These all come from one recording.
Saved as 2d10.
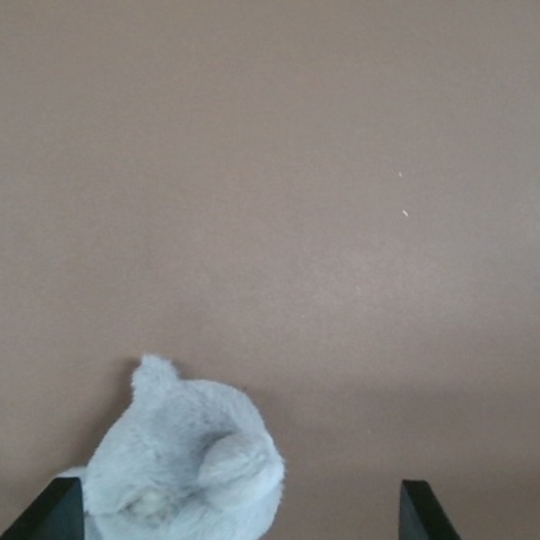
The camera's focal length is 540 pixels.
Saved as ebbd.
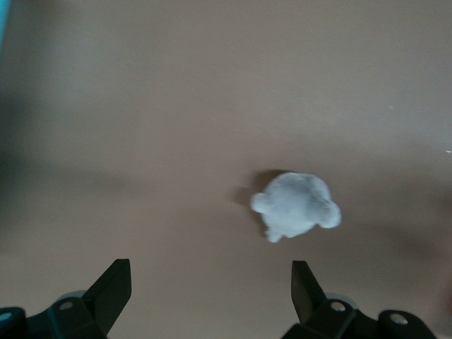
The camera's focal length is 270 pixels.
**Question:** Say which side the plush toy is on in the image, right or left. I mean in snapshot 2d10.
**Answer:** left

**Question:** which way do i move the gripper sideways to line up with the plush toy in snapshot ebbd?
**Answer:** right

